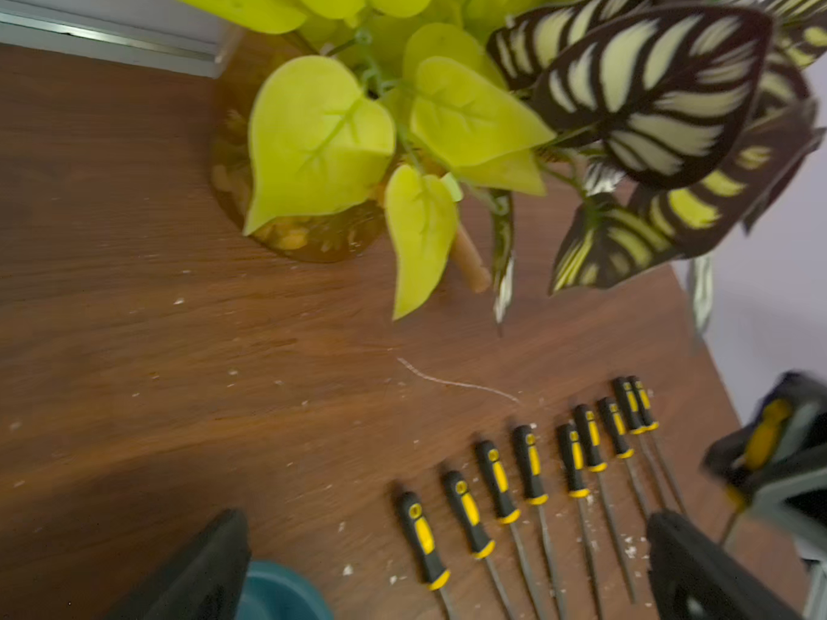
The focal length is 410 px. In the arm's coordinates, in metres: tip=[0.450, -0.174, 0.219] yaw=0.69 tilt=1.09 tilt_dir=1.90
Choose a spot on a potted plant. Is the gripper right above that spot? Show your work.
Potted plant: at (487, 58)
Spot straight below the gripper: (249, 527)
Gap right in the image ≈ 0.002 m
Gap up in the image ≈ 0.130 m
Image right, in the arm's axes = (cos(yaw), sin(yaw)) = (cos(0.69), sin(0.69)) = (0.771, 0.637)
Image up, in the arm's axes = (-sin(yaw), cos(yaw)) = (-0.637, 0.771)
Move = gap right * image right + gap up * image up = 0.002 * (0.771, 0.637) + 0.130 * (-0.637, 0.771) = (-0.081, 0.102) m
New position = tip + move = (0.450, -0.174) + (-0.081, 0.102) = (0.369, -0.072) m
Length of the move = sqrt((-0.081)^2 + 0.102^2) = 0.130 m
Lined up (within 0.02 m)? 0.130 >= 0.02, so no
